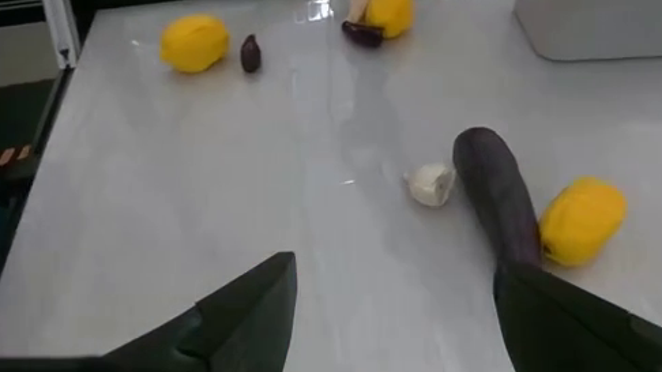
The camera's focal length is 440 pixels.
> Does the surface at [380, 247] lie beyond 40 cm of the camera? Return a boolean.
false
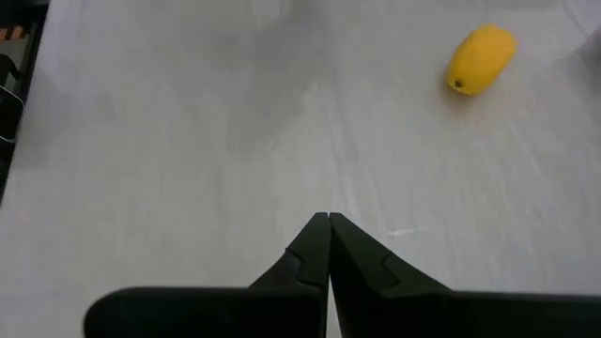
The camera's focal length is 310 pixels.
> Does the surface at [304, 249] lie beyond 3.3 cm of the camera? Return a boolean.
true
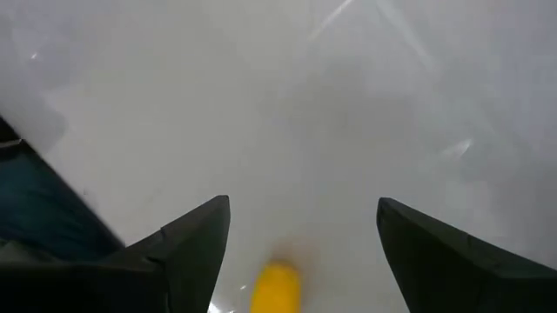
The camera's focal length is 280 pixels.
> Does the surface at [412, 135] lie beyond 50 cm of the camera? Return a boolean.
false
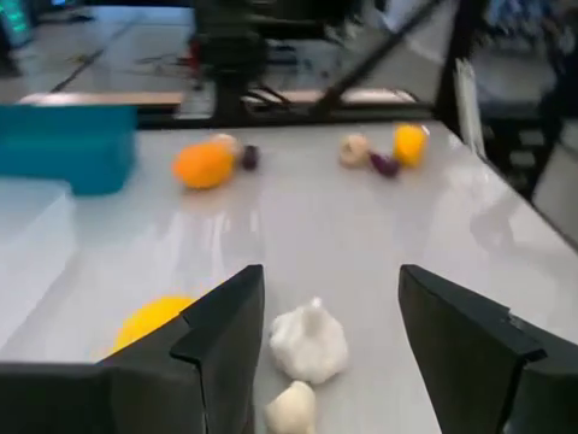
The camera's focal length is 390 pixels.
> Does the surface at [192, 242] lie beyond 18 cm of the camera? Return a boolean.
true
